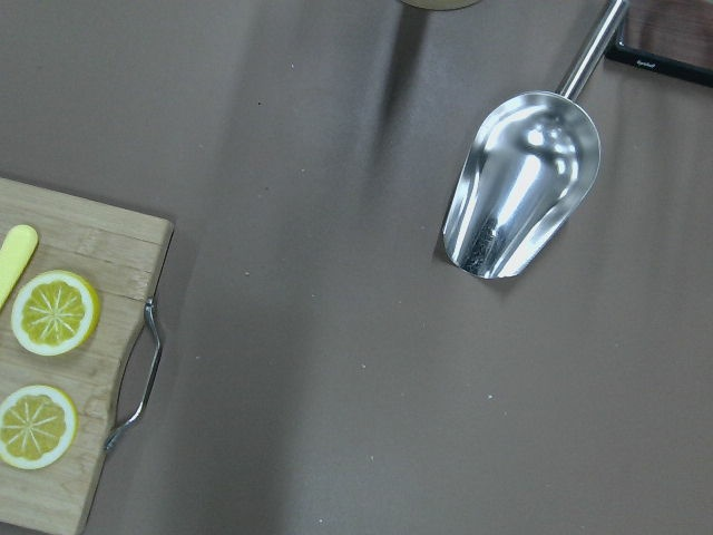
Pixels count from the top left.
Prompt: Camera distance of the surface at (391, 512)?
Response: 0.390 meters

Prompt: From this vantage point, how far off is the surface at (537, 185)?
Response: 0.405 meters

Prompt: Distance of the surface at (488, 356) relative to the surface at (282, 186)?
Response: 0.215 meters

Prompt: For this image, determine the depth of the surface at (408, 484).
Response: 0.393 meters

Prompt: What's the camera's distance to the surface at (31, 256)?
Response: 0.386 meters

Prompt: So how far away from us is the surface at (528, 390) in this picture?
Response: 0.408 meters

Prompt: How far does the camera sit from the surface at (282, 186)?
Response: 0.422 meters

